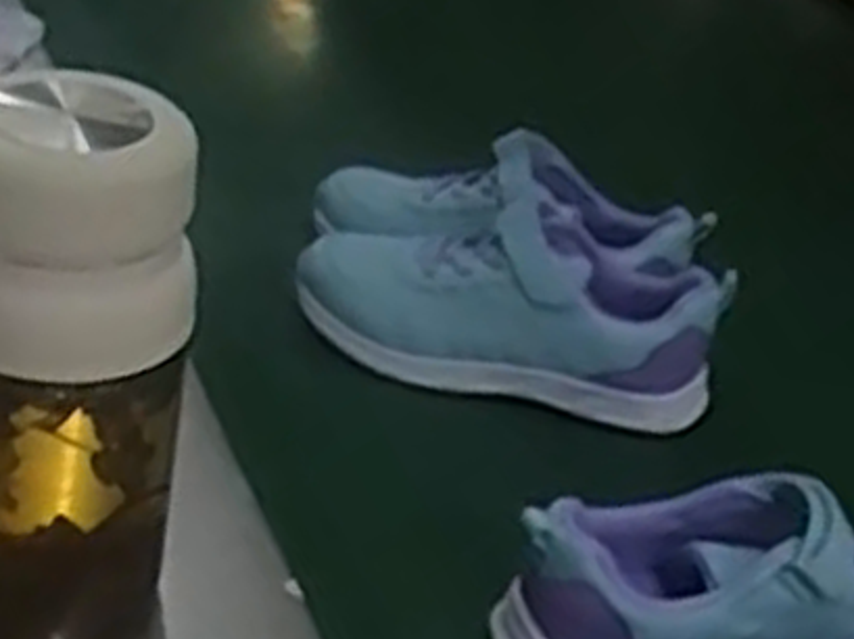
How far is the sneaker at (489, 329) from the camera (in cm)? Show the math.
Edge pixels: (299, 254), (712, 340)
True size parallel to the image plane ≈ 22.1 cm
Apparent size = √((712 - 299)² + (340 - 254)²) = 422 px
Focal length ≈ 1610 px
Distance from the camera = focal length · true size / apparent size = 1610 · 22.1 / 422 = 84.3 cm
